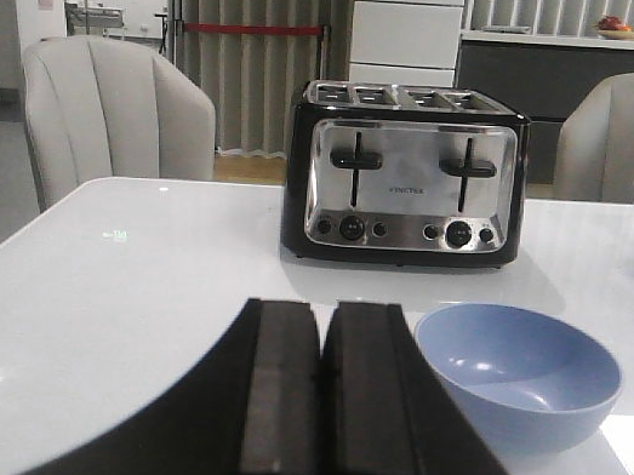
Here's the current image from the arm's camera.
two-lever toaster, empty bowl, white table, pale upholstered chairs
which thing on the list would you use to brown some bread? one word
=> toaster
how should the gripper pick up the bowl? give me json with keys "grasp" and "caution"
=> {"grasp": "pinch the rim with one finger inside and one outside", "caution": "keep it level and don't squeeze too hard"}
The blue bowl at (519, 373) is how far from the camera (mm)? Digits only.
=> 457
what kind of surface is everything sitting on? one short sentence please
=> it's a plain white tabletop.
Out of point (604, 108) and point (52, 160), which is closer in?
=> point (52, 160)
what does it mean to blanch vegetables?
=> boil briefly, then chill in ice water
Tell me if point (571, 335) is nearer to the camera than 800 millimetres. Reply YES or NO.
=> YES
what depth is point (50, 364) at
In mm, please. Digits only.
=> 460
